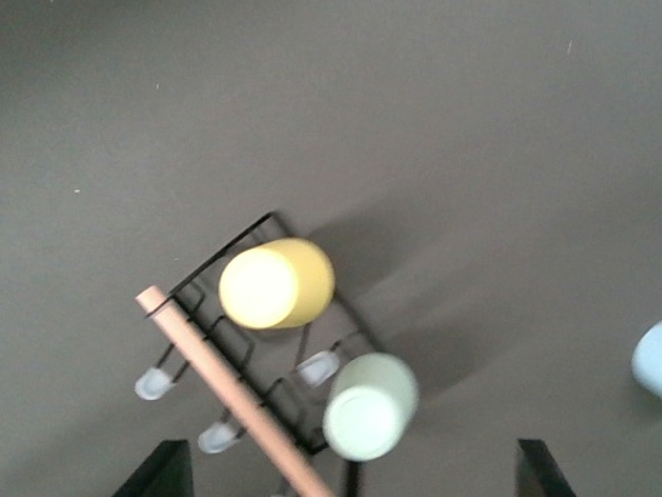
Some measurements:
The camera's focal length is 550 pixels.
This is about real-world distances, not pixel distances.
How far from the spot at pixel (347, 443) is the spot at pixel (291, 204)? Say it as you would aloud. nine inches
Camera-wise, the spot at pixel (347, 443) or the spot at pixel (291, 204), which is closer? the spot at pixel (347, 443)
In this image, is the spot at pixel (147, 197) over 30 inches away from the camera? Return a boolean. false
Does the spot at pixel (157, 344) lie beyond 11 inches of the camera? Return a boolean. true
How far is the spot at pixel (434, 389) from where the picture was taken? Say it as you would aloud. twenty-two inches
